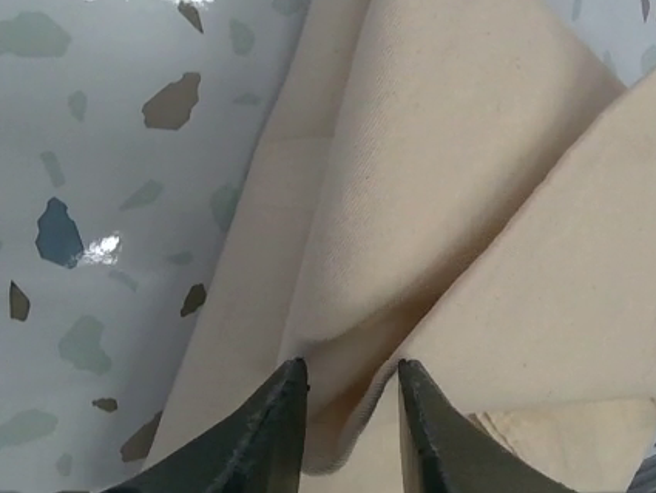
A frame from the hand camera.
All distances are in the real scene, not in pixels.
Can you estimate how far the point at (306, 322) is from the point at (204, 37)?
I get 9.6 cm.
The point at (232, 232) and the point at (357, 319): which is further from the camera?
The point at (232, 232), by depth.
Which is the more distant of the point at (167, 98) and the point at (306, 322)?
The point at (167, 98) is further away.
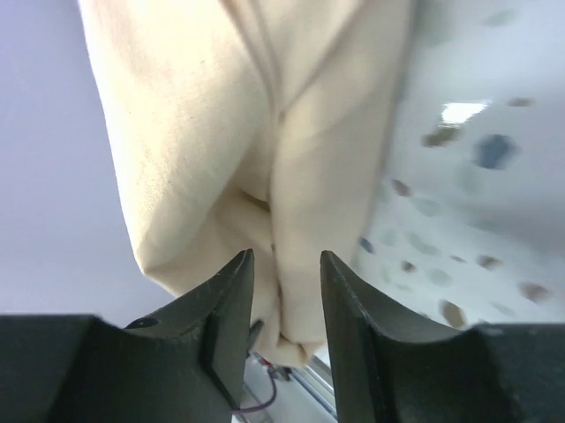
Can you estimate how far the point at (18, 162) is from the point at (147, 116)?
I get 59.2 cm.
The point at (482, 228) and the point at (85, 389): which is further from the camera?
The point at (482, 228), by depth.
Which is the more distant of the point at (18, 162) and the point at (147, 116)?
The point at (18, 162) is further away.
